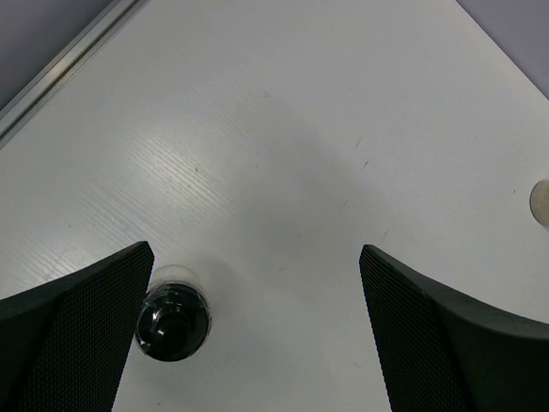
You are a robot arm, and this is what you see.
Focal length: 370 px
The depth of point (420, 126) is 45.4 cm.
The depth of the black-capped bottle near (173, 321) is 25.0 cm.
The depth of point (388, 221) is 43.6 cm.
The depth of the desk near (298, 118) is 41.3 cm.
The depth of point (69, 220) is 34.9 cm.
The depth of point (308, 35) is 42.2 cm.
